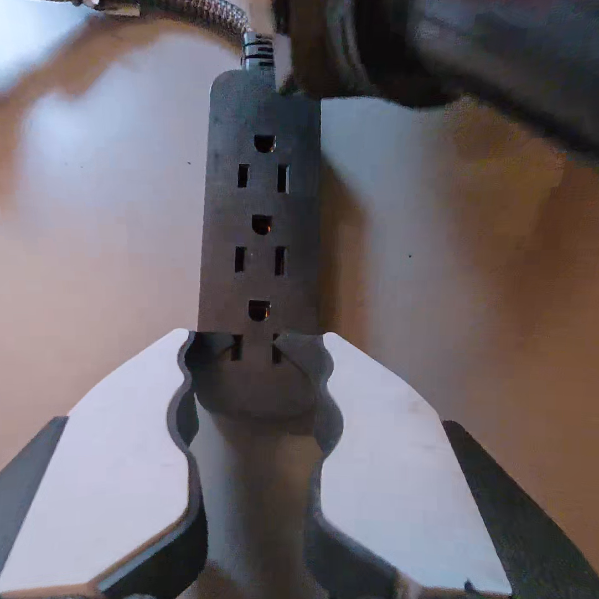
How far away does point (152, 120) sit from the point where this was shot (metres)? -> 0.183 metres.
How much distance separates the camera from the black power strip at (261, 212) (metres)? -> 0.150 metres.
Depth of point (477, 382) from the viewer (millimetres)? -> 170 millimetres.
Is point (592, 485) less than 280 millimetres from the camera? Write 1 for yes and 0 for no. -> 1
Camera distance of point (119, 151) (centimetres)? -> 17.7 centimetres.
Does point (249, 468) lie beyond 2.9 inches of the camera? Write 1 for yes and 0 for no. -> 1
